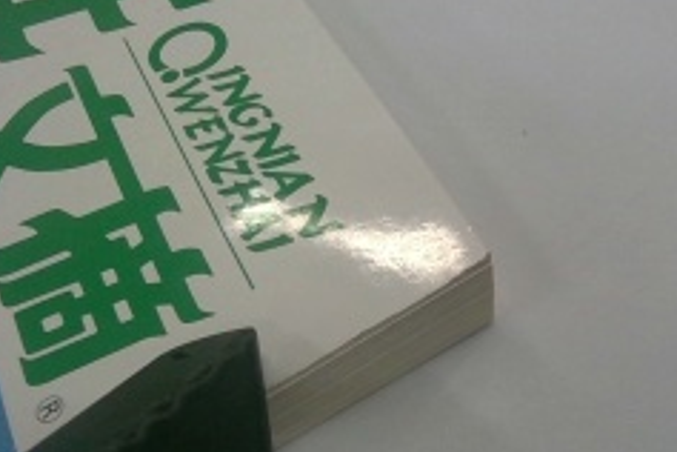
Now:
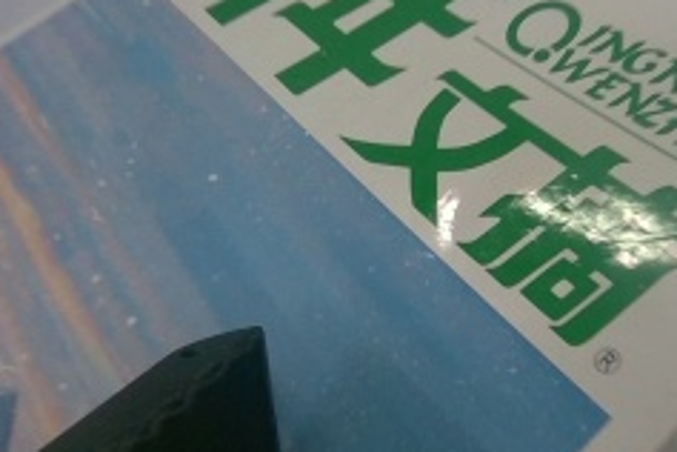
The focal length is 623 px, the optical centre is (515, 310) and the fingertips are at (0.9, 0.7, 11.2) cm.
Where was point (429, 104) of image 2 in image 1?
[42, 94]
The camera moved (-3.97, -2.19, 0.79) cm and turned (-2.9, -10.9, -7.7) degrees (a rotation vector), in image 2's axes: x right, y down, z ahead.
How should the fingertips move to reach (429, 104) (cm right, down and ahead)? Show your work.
Same point in image 1: (42, 94)
Lens distortion: small
With the camera's turn undone = (42, 94) rotated by (2.9, 10.9, 7.7) degrees = (230, 35)
Disparity in x = 230 - 429 = -199 px
Pixels from centre = 230 - 515 = -285 px
Depth = (focal length × move right - pixels from centre × move ahead) / disparity = (623 × (-3.97) - (-285) × 0.79) / (-199) = (-2473.31 - (-225.15)) / (-199) = -2248.16 / (-199) = 11.3 cm
Right of the camera = (x - centre x) × depth / focal length = (429 - 515) × 11.3 / 623 = -1.6 cm
Down from the camera = (y - centre y) × depth / focal length = (104 - 310) × 11.3 / 623 = -3.7 cm
From the fingertips = (right, down, depth) - fingertips = (-1.6, -3.7, 11.3) - (0.9, 0.7, 11.2) = (-2.5, -4.4, 0.1) cm
Between the fingers? no
